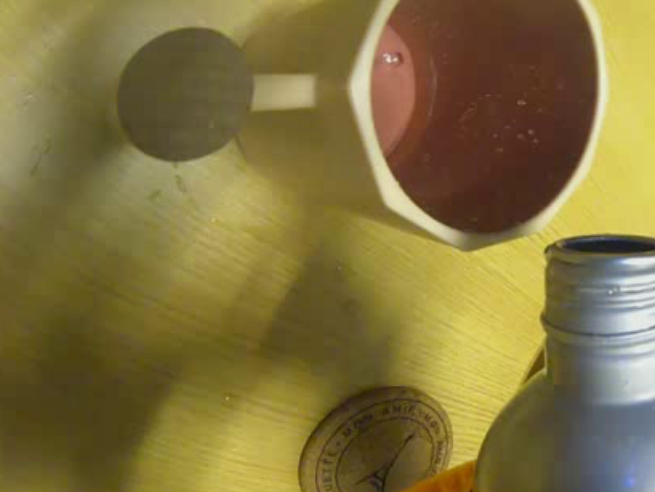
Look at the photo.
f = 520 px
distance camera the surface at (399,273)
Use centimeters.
24.4 cm.
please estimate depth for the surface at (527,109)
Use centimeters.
14.6 cm.
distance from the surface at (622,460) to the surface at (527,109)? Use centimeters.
11.7 cm.
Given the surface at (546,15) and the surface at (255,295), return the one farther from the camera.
The surface at (255,295).
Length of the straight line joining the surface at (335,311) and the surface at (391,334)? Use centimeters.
3.5 cm.
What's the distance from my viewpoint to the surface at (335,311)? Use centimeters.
23.1 cm.
